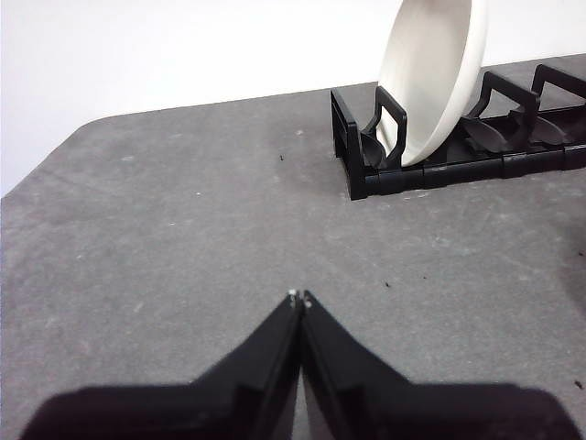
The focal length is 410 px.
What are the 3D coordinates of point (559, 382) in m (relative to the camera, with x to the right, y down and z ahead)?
(0.141, 0.088, 0.226)

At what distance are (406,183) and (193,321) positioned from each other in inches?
9.44

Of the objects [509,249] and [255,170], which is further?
[255,170]

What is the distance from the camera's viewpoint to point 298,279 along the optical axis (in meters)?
0.32

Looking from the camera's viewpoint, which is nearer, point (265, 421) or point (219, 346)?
point (265, 421)

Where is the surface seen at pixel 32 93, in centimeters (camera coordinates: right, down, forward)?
(-45.4, -21.7, 70.9)

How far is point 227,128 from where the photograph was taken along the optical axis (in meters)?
0.62

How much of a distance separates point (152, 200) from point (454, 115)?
12.51 inches

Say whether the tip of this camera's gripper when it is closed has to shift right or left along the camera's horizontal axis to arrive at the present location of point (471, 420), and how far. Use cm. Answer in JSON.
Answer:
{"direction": "right", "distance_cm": 2.1}

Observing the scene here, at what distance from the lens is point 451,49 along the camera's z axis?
38.9cm

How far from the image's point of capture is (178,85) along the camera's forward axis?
729 millimetres

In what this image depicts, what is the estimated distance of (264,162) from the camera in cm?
50.8

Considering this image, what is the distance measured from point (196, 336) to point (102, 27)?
60.4cm

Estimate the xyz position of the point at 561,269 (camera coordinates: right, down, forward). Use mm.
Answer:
(186, 35, 297)

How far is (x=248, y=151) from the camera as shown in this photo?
54.1 centimetres

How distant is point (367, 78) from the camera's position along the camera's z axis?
0.75 meters

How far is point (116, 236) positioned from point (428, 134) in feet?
1.03

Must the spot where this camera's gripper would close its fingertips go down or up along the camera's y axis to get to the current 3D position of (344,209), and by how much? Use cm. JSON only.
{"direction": "up", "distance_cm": 3.8}

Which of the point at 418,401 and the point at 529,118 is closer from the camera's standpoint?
the point at 418,401

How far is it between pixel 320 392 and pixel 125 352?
230 mm

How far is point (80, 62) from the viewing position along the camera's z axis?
69.5 centimetres

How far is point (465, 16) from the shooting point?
0.34 metres

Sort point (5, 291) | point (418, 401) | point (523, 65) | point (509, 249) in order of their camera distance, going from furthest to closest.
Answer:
point (523, 65)
point (5, 291)
point (509, 249)
point (418, 401)

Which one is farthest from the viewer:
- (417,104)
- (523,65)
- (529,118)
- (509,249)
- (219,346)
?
(523,65)

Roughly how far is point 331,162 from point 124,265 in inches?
9.91

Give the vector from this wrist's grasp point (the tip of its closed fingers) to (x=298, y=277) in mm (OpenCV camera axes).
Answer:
(-1, 17, 191)

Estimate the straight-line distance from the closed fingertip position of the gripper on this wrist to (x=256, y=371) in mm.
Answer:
50
